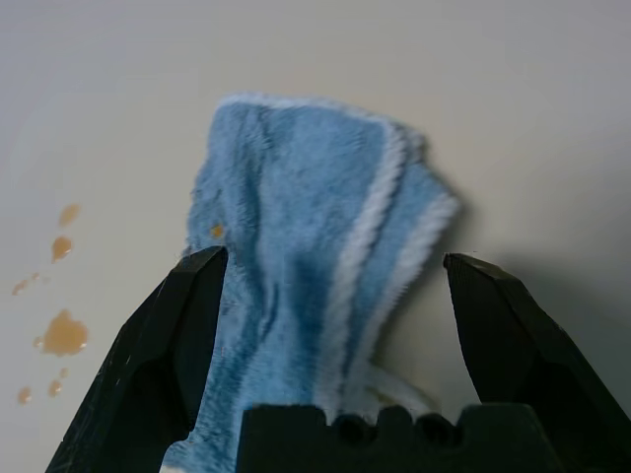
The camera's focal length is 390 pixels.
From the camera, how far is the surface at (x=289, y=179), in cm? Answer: 18.0 cm
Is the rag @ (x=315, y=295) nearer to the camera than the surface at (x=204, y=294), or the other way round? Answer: The surface at (x=204, y=294)
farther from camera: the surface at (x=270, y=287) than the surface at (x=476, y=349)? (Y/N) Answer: Y
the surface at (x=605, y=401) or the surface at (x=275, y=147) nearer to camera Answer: The surface at (x=605, y=401)
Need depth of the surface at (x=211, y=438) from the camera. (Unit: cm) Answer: 16.5 cm
